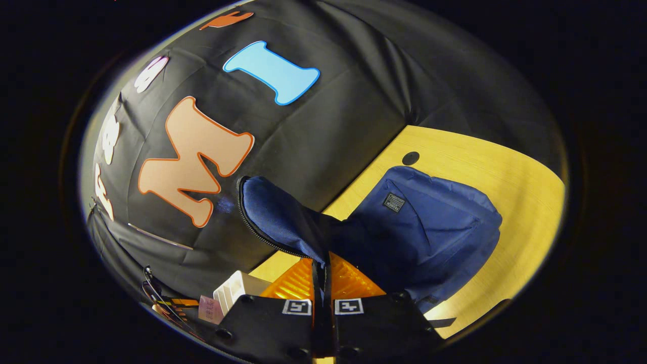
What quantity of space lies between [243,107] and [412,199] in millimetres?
455

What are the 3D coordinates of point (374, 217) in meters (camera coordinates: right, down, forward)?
(0.096, 0.066, 0.290)

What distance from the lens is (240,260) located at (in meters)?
0.546

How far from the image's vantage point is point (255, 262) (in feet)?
1.888

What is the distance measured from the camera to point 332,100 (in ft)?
1.263

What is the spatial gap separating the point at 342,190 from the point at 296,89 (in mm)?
385

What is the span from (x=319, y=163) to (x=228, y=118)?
29.9 cm

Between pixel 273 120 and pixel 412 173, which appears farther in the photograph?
pixel 273 120

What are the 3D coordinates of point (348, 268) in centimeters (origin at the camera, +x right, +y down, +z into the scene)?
(1.8, 6.9, 10.4)

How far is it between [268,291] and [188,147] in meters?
0.452

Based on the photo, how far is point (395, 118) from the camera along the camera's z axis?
1.498 feet

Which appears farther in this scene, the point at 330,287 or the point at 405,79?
the point at 405,79

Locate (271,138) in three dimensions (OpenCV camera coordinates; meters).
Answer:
(-0.138, -0.142, 0.390)

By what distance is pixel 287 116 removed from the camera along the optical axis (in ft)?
1.240

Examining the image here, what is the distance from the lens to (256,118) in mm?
357

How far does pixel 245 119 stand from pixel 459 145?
1.806ft

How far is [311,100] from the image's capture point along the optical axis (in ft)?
1.225

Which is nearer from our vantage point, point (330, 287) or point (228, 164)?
point (330, 287)

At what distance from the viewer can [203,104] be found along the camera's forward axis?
0.292m

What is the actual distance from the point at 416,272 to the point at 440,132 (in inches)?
16.43

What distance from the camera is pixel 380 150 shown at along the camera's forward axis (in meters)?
0.509

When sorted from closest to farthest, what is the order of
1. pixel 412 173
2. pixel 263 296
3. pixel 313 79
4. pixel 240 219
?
pixel 263 296, pixel 412 173, pixel 313 79, pixel 240 219

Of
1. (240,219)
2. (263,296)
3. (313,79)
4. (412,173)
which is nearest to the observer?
(263,296)
